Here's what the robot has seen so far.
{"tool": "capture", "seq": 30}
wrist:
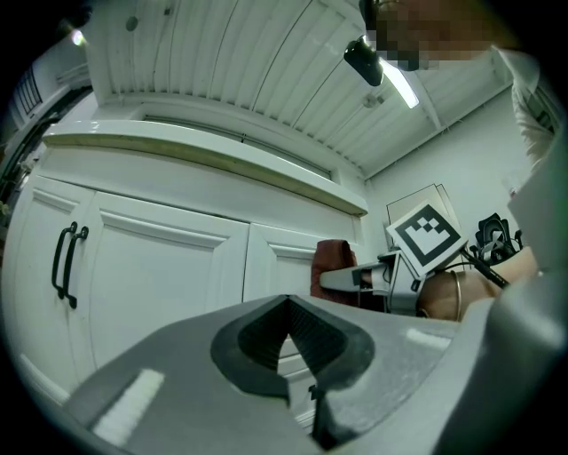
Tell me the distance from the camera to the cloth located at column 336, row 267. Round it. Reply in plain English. About 7 inches.
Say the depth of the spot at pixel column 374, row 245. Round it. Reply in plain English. Close to 85 inches.
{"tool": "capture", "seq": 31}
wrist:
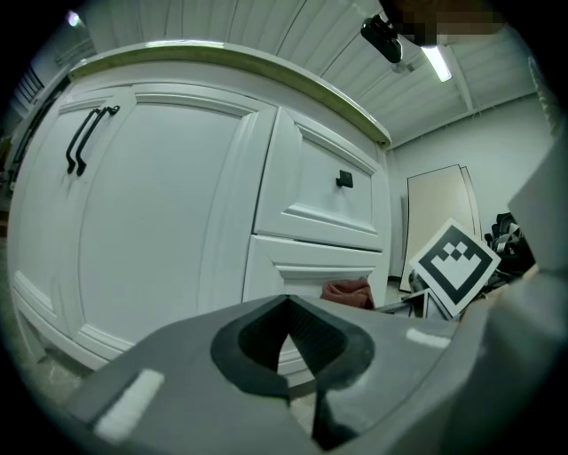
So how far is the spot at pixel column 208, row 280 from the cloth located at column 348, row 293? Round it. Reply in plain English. roughly 7 inches
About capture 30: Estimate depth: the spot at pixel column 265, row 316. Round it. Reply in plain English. It's roughly 3 inches from the lens.
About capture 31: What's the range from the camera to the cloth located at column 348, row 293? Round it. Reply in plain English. Looks like 6 inches.
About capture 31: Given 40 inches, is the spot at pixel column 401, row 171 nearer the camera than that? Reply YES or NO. NO
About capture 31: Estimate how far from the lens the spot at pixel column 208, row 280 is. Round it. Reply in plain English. It's roughly 5 inches from the lens.
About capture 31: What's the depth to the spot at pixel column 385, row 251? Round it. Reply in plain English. Close to 11 inches.
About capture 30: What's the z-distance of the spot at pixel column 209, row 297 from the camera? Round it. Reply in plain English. That's 6 inches.
